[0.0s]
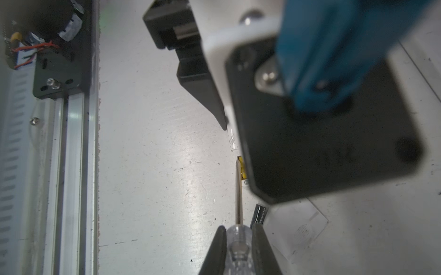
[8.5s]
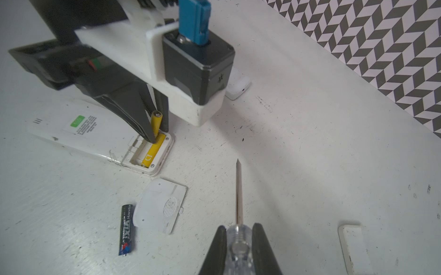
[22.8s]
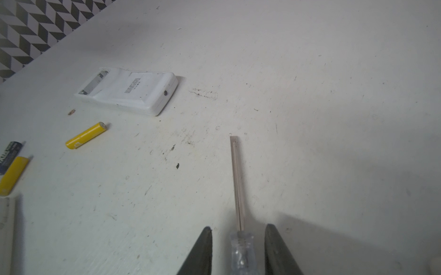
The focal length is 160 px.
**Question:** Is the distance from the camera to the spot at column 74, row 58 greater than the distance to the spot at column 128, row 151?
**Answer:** yes

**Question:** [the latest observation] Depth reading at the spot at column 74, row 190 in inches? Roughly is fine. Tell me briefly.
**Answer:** Looks like 7 inches.

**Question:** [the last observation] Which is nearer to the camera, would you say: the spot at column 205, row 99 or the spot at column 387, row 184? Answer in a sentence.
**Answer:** The spot at column 387, row 184 is closest.

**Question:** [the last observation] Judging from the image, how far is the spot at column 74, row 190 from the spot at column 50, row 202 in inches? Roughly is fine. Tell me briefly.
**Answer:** Somewhere around 1 inch.

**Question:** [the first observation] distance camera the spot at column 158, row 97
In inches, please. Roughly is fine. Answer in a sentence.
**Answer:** I'd say 8 inches.

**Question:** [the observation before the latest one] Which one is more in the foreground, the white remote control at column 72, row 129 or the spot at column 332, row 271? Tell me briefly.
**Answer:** The spot at column 332, row 271, I think.

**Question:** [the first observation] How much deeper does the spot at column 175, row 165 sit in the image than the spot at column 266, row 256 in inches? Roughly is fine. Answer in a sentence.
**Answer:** The spot at column 175, row 165 is farther by 4 inches.

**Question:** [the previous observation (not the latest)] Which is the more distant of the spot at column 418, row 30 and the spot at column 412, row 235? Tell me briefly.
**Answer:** The spot at column 418, row 30, by depth.

